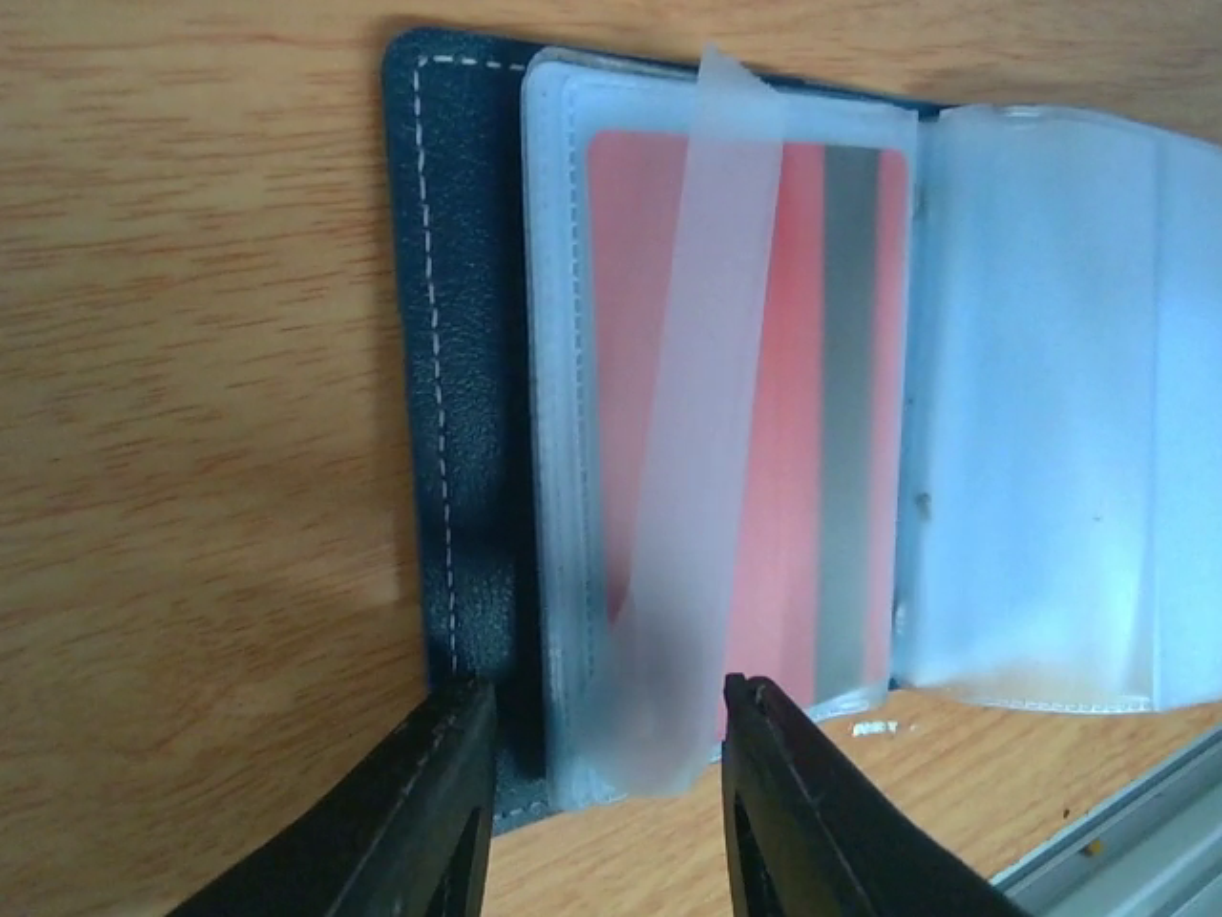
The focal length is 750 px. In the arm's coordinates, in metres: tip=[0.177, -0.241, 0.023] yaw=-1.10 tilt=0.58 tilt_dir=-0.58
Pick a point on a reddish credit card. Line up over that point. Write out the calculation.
Reddish credit card: pixel (816, 535)
Going straight down, the gripper lands at: (594, 702)
Offset right in the image: about 0.038 m
Offset up in the image: about 0.018 m
Image right, in the arm's axes = (cos(yaw), sin(yaw)) = (cos(-1.10), sin(-1.10)) = (0.454, -0.891)
Image up, in the arm's axes = (-sin(yaw), cos(yaw)) = (0.891, 0.454)
Move = offset right * image right + offset up * image up = 0.038 * (0.454, -0.891) + 0.018 * (0.891, 0.454) = (0.033, -0.026) m
New position = tip + move = (0.177, -0.241) + (0.033, -0.026) = (0.210, -0.267) m
Distance to move = sqrt(0.033^2 + (-0.026)^2) = 0.042 m
Lined up before moving (within 0.02 m)? 0.042 >= 0.02, so no
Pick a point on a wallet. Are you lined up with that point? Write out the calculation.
Wallet: pixel (961, 495)
Going straight down, the gripper lands at: (594, 702)
Offset right in the image: about 0.067 m
Offset up in the image: about 0.022 m
Image right, in the arm's axes = (cos(yaw), sin(yaw)) = (cos(-1.10), sin(-1.10)) = (0.454, -0.891)
Image up, in the arm's axes = (-sin(yaw), cos(yaw)) = (0.891, 0.454)
Move = offset right * image right + offset up * image up = 0.067 * (0.454, -0.891) + 0.022 * (0.891, 0.454) = (0.050, -0.050) m
New position = tip + move = (0.177, -0.241) + (0.050, -0.050) = (0.227, -0.291) m
Distance to move = sqrt(0.050^2 + (-0.050)^2) = 0.071 m
Lined up (within 0.02 m)? 0.071 >= 0.02, so no
